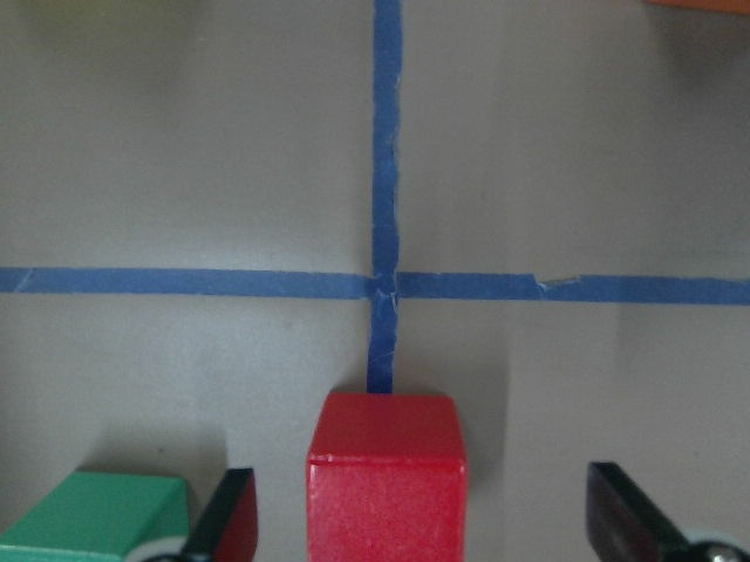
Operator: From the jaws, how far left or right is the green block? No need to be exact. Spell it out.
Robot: Eleven centimetres to the left
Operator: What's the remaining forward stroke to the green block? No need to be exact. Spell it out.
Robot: Three centimetres
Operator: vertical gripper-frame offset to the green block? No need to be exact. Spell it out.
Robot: Three centimetres down
